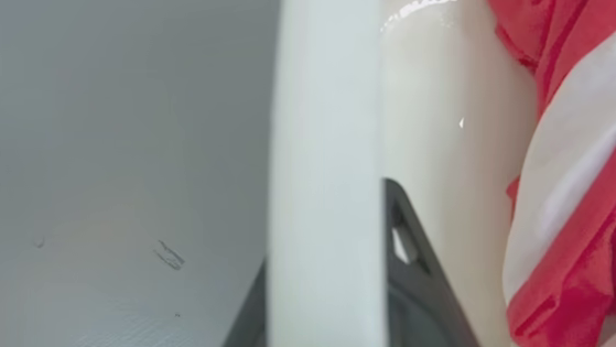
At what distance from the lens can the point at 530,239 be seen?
0.531 ft

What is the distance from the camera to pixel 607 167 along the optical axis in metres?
0.149

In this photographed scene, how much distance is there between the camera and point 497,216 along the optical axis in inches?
7.70

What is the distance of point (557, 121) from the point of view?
15.7cm
